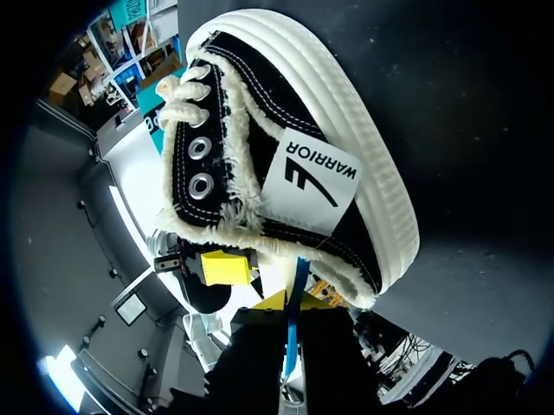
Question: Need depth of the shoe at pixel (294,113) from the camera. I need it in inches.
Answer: 2.8

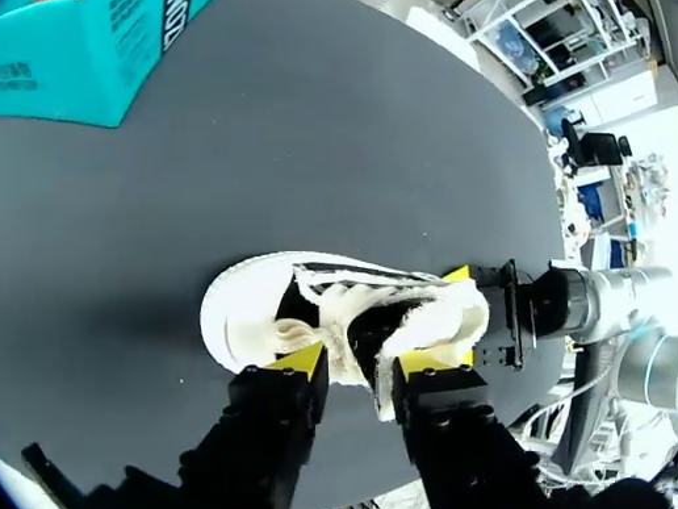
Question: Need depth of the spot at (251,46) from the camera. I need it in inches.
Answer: 9.0

